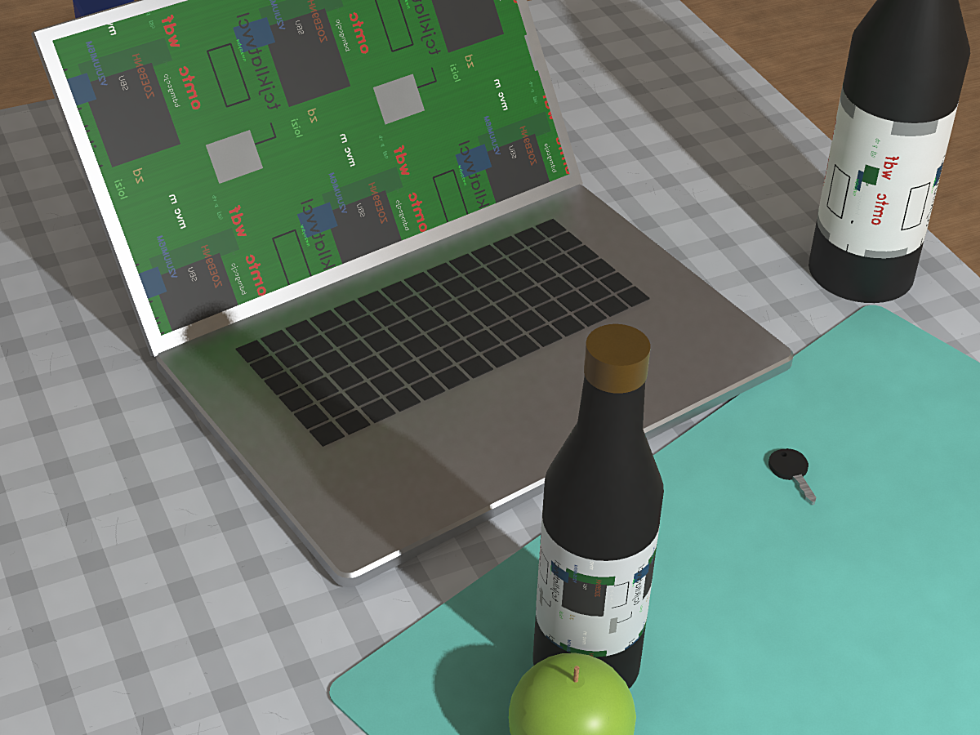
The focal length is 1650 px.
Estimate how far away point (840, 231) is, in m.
1.142
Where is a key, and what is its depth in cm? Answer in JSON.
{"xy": [792, 469], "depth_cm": 103.2}
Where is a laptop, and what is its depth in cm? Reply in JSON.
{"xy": [373, 255], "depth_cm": 116.3}
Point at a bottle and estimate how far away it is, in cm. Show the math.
Position in the image: (601, 514)
Edges: (544, 495), (661, 510)
Size in pixels = sqrt((661 - 544)**2 + (510 - 495)**2) = 118 px
True size ~ 5.8 cm
Distance from the camera = focal length * true size / size in pixels = 1650 * 5.8 / 118 = 81.1 cm
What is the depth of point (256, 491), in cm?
101.5
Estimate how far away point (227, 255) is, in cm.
110.9
